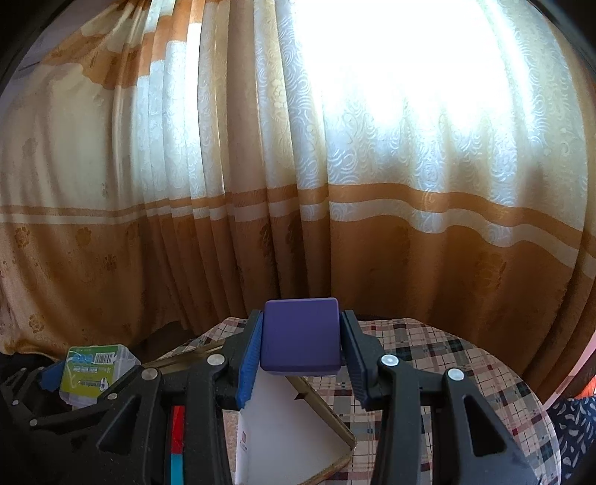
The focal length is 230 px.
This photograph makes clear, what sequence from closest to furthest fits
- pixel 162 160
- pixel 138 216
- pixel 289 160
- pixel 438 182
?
pixel 438 182
pixel 289 160
pixel 162 160
pixel 138 216

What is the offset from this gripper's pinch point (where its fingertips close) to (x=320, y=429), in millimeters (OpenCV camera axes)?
(19, 139, 56)

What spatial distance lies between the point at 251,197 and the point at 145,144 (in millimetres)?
754

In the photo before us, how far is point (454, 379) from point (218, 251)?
659 millimetres

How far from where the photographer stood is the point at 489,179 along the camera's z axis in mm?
255

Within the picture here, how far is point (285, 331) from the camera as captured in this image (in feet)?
0.348

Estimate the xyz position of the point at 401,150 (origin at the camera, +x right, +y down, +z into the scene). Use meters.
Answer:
(0.180, -0.190, 0.349)

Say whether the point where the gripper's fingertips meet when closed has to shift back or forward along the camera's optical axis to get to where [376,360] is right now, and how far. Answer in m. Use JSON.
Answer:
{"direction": "back", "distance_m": 0.056}

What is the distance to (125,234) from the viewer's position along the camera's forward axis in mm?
867

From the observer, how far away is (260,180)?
48.2 centimetres

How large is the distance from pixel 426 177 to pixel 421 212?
0.058 metres

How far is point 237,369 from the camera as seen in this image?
2.75 inches

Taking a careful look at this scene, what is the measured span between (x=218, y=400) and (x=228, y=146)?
50.6 cm

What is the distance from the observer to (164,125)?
60.6 cm

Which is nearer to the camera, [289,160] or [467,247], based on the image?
[467,247]

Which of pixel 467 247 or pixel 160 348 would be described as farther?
pixel 160 348

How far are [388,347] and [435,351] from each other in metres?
0.070

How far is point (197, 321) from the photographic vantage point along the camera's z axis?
1.028 meters

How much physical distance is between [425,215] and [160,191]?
3.095 ft

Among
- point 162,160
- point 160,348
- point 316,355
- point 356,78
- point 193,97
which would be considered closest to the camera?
point 316,355

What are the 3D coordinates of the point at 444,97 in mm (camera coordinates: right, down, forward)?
(241, -267, 256)

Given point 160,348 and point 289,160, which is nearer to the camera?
point 289,160

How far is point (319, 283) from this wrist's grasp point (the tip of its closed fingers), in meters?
0.389

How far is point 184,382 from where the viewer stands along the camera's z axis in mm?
66

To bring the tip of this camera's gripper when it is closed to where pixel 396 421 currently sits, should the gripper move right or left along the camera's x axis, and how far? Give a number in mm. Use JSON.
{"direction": "right", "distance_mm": 25}

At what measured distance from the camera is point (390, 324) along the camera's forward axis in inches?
12.62

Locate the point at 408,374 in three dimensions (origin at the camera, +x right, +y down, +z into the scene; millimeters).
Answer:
(37, 39, 64)
